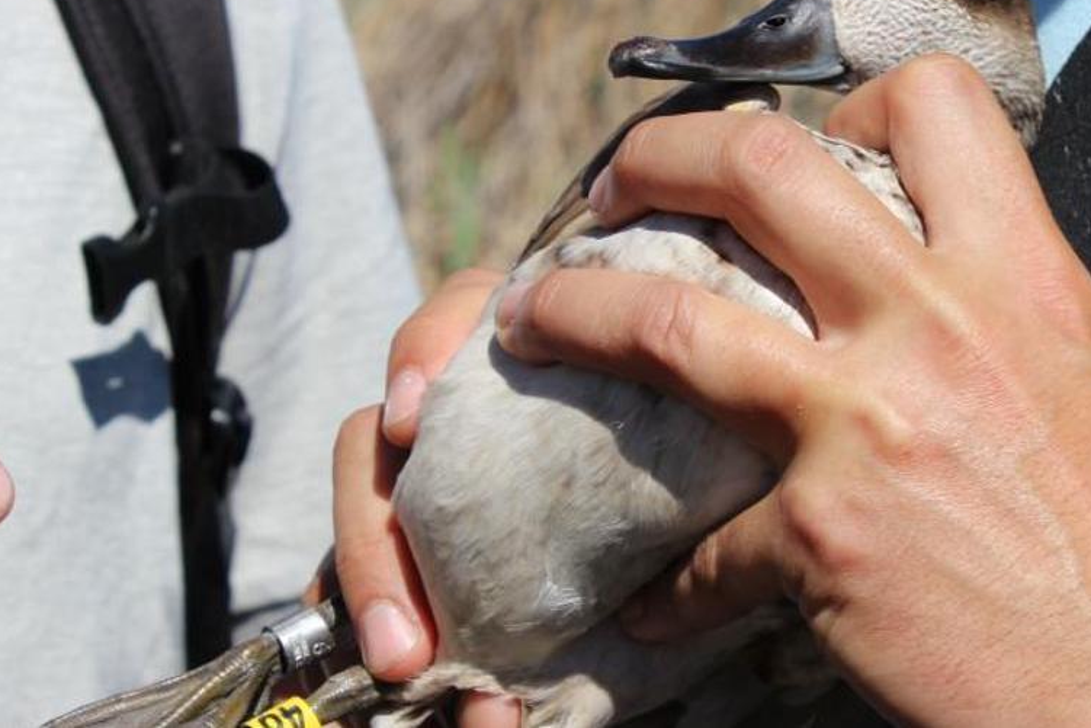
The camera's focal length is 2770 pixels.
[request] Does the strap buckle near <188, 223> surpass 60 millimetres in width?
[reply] No
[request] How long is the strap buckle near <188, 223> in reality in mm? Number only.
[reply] 60
